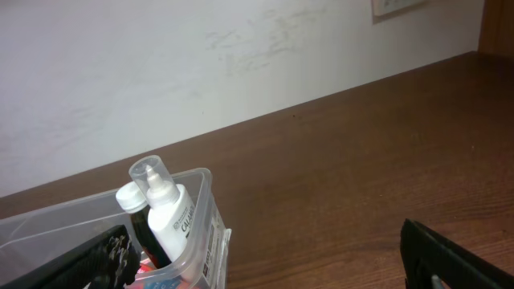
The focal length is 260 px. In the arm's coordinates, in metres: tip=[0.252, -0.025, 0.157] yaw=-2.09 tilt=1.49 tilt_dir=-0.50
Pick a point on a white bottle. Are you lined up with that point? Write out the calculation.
White bottle: at (172, 211)
Where the gripper would land if it went straight down: below the image
Offset right in the image ≈ -0.102 m
Offset up in the image ≈ 0.116 m
Image right, in the arm's axes = (cos(yaw), sin(yaw)) = (cos(-2.09), sin(-2.09)) = (-0.496, -0.868)
Image up, in the arm's axes = (-sin(yaw), cos(yaw)) = (0.868, -0.496)
Move = offset right · image right + offset up · image up = -0.102 · (-0.496, -0.868) + 0.116 · (0.868, -0.496) = (0.151, 0.031) m
New position = tip + move = (0.252, -0.025) + (0.151, 0.031) = (0.403, 0.006) m
Distance to move = √(0.151² + 0.031²) = 0.154 m
Lined up (within 0.02 m)? 0.154 ≥ 0.02, so no
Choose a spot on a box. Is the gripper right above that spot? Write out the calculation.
Box: at (42, 233)
Where the gripper would land if it went straight down: below the image
Offset right in the image ≈ -0.316 m
Offset up in the image ≈ 0.167 m
Image right, in the arm's axes = (cos(yaw), sin(yaw)) = (cos(-2.09), sin(-2.09)) = (-0.496, -0.868)
Image up, in the arm's axes = (-sin(yaw), cos(yaw)) = (0.868, -0.496)
Move = offset right · image right + offset up · image up = -0.316 · (-0.496, -0.868) + 0.167 · (0.868, -0.496) = (0.302, 0.191) m
New position = tip + move = (0.252, -0.025) + (0.302, 0.191) = (0.554, 0.166) m
Distance to move = √(0.302² + 0.191²) = 0.357 m
Lined up (within 0.02 m)? 0.357 ≥ 0.02, so no
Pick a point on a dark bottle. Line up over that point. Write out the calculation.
Dark bottle: at (132, 203)
Where the gripper would land if it went straight down: below the image
Offset right in the image ≈ -0.144 m
Offset up in the image ≈ 0.129 m
Image right, in the arm's axes = (cos(yaw), sin(yaw)) = (cos(-2.09), sin(-2.09)) = (-0.496, -0.868)
Image up, in the arm's axes = (-sin(yaw), cos(yaw)) = (0.868, -0.496)
Move = offset right · image right + offset up · image up = -0.144 · (-0.496, -0.868) + 0.129 · (0.868, -0.496) = (0.183, 0.061) m
New position = tip + move = (0.252, -0.025) + (0.183, 0.061) = (0.435, 0.036) m
Distance to move = √(0.183² + 0.061²) = 0.193 m
Lined up before the move (within 0.02 m)? 0.193 ≥ 0.02, so no
